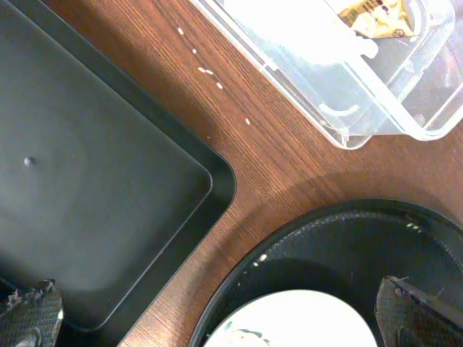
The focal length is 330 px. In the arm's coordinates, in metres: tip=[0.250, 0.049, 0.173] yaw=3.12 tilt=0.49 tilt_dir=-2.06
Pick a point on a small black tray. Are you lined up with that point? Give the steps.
Small black tray: at (66, 188)
Spot straight below the gripper: (169, 216)
Offset right in the picture ≈ -0.080 m
Offset up in the picture ≈ 0.023 m
Picture right, in the arm's axes = (cos(yaw), sin(yaw)) = (cos(3.12), sin(3.12)) = (-1.000, 0.022)
Picture up, in the arm's axes = (-sin(yaw), cos(yaw)) = (-0.022, -1.000)
Move = offset right * picture right + offset up * picture up = -0.080 * (-1.000, 0.022) + 0.023 * (-0.022, -1.000) = (0.079, -0.025) m
Goal = tip + move = (0.250, 0.049) + (0.079, -0.025) = (0.329, 0.024) m
Distance to move = sqrt(0.079^2 + (-0.025)^2) = 0.083 m
Lined up (within 0.02 m)? 0.083 >= 0.02, so no
